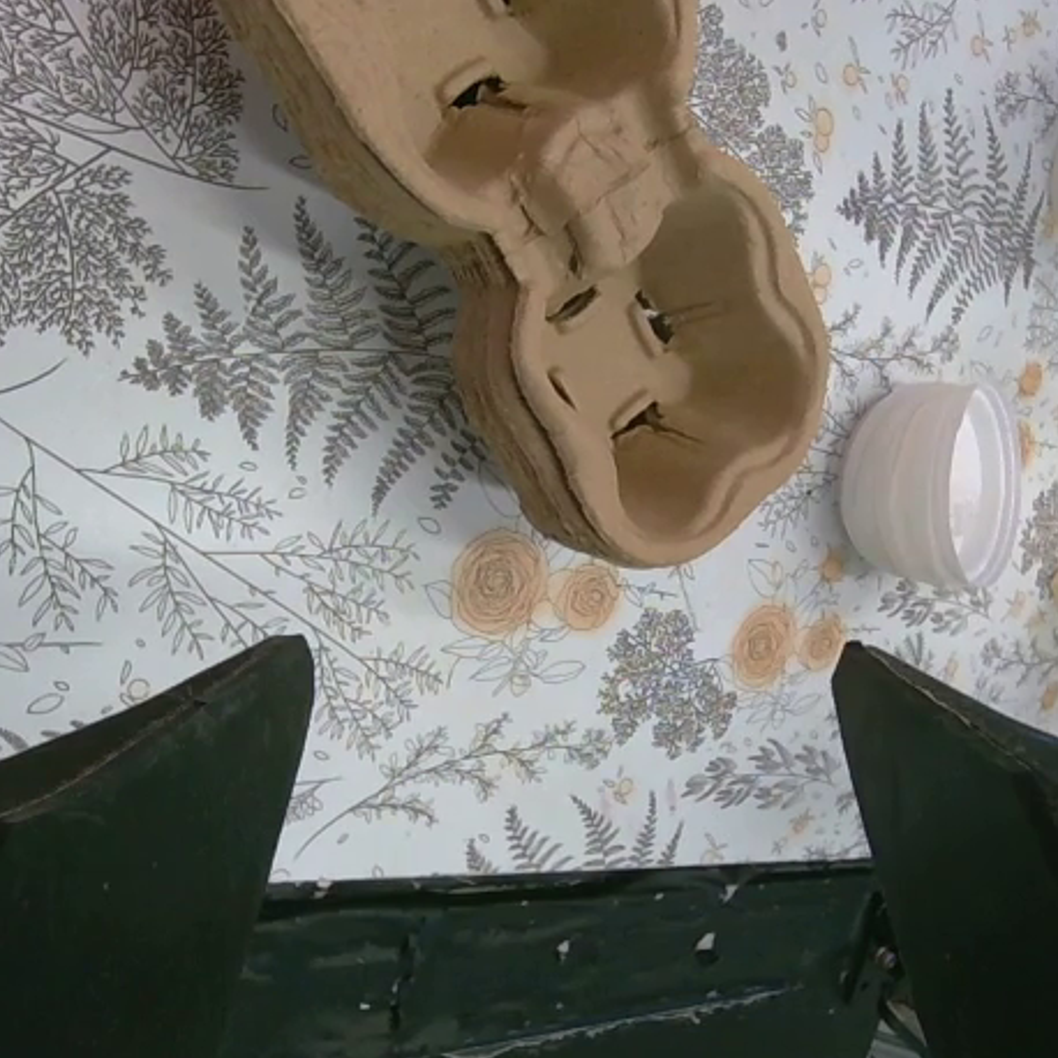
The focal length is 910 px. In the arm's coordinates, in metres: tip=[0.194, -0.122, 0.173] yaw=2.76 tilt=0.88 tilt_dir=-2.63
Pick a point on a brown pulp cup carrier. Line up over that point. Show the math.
Brown pulp cup carrier: pixel (638, 356)
Going straight down, the gripper lands at: (262, 518)
Gap right in the picture ≈ 0.114 m
Gap up in the picture ≈ 0.046 m
Picture right, in the arm's axes = (cos(yaw), sin(yaw)) = (cos(2.76), sin(2.76)) = (-0.928, 0.372)
Picture up, in the arm's axes = (-sin(yaw), cos(yaw)) = (-0.372, -0.928)
Move = gap right × picture right + gap up × picture up = 0.114 × (-0.928, 0.372) + 0.046 × (-0.372, -0.928) = (-0.123, 0.000) m
Goal = tip + move = (0.194, -0.122) + (-0.123, 0.000) = (0.071, -0.122) m
Length of the move = √((-0.123)² + 0.000²) = 0.123 m
Lined up already (within 0.02 m)? 0.123 ≥ 0.02, so no
